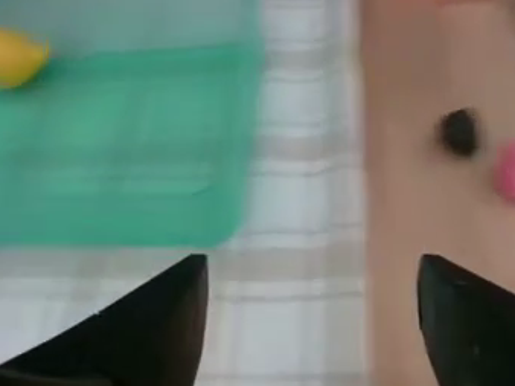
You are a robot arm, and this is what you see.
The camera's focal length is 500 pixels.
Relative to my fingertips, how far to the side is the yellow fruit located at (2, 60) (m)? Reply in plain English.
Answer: Roughly 0.193 m left for the yellow fruit located at (2, 60).
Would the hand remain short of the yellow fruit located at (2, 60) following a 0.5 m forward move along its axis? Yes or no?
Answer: No.
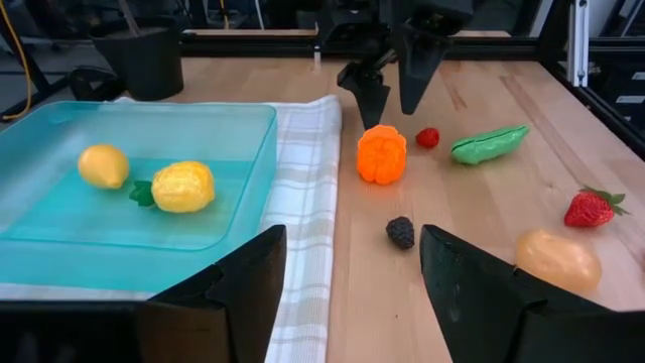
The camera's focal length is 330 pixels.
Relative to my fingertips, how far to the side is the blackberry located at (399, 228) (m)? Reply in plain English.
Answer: Roughly 0.051 m right for the blackberry located at (399, 228).
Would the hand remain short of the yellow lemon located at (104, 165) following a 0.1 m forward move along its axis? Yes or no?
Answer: Yes.
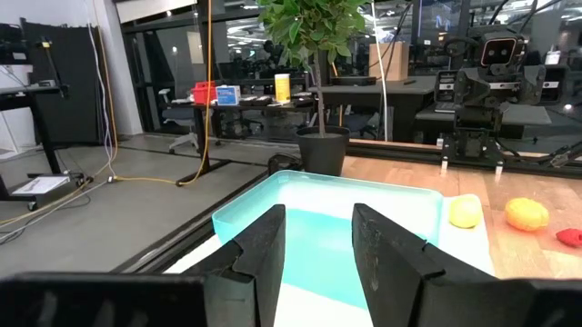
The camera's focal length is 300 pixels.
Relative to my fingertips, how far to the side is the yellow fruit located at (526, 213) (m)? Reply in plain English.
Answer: Roughly 0.317 m right for the yellow fruit located at (526, 213).
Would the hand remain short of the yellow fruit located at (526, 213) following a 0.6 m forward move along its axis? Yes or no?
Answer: No.
